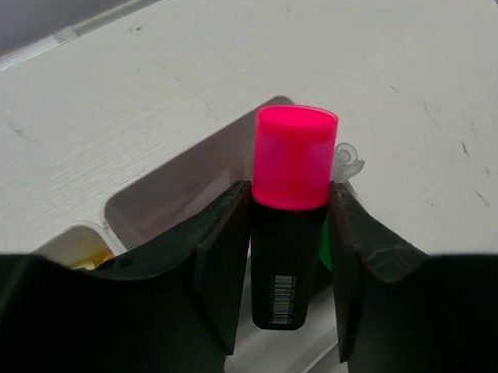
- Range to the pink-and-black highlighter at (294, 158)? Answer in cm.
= 12.3
